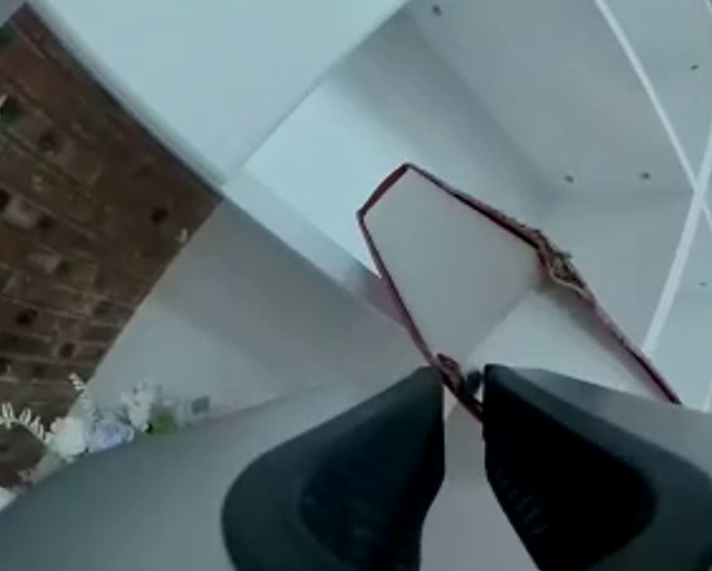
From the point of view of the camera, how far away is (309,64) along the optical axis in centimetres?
15.8

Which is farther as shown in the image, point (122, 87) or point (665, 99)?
point (665, 99)

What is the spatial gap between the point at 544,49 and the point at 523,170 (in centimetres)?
23.2

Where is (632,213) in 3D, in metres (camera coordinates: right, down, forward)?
(0.360, -0.081, 0.410)

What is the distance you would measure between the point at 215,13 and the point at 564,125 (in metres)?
0.43

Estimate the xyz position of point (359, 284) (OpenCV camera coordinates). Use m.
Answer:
(0.002, -0.001, 0.208)

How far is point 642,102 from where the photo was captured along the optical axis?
0.29 metres

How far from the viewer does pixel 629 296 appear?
36.7 cm

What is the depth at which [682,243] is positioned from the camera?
339 millimetres

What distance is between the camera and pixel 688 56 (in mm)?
403

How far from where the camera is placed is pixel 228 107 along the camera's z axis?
0.498 feet

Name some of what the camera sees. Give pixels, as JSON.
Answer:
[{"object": "book", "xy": [470, 279]}]

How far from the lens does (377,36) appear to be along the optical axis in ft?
1.35

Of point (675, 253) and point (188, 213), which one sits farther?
point (188, 213)

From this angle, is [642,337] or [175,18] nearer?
[175,18]

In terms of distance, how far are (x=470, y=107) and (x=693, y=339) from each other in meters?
0.55

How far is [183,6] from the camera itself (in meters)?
0.14

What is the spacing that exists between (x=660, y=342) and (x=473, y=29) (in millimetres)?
610
